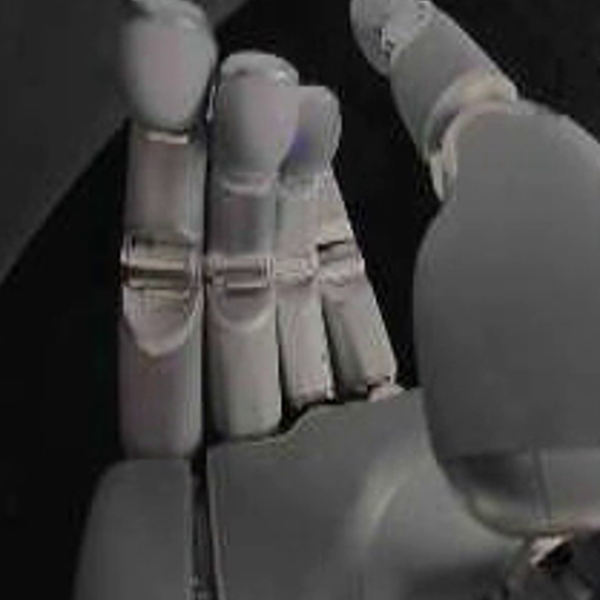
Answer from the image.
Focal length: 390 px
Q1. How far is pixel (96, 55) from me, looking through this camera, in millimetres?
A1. 187 mm, roughly.

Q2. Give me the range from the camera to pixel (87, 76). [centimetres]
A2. 19.2 cm.

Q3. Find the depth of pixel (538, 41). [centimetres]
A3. Around 70.6 cm.

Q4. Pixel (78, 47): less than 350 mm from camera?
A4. Yep.

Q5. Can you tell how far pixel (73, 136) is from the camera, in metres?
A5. 0.216 m, roughly.

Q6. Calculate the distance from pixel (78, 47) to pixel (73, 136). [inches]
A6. The distance is about 2.1 in.

